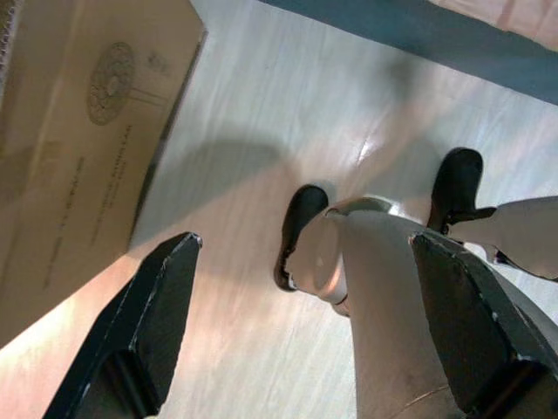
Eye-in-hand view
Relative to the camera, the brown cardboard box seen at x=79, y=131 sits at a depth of 30.1 cm.
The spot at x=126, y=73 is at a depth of 34.1 cm.
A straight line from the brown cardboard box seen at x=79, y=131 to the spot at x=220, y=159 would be 29.4 cm long.
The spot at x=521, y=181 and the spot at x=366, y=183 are 26.4 cm apart.
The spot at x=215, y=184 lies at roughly 59.4 cm from the camera.
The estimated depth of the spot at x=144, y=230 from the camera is 61.1 cm.
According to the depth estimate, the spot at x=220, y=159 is 58.6 cm from the camera.
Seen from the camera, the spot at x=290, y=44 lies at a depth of 55.5 cm.
